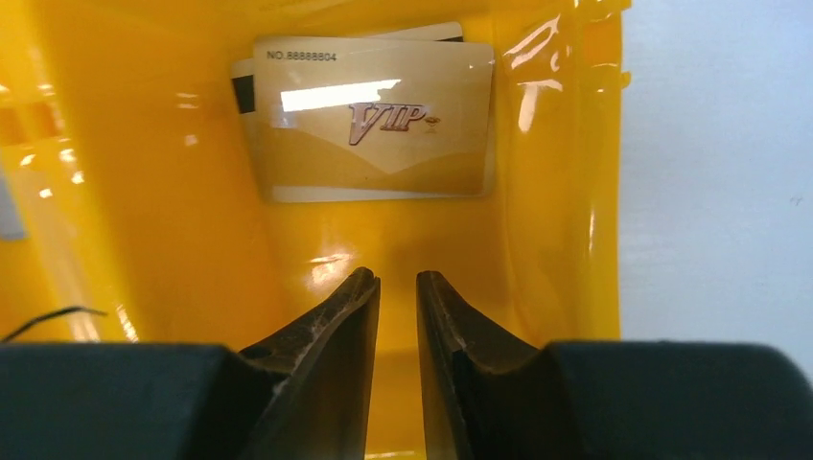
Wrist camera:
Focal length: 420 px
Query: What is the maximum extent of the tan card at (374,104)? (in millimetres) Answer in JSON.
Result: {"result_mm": 85}
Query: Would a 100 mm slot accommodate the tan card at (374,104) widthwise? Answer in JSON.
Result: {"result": true}
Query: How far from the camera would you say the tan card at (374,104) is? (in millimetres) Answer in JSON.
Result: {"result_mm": 152}
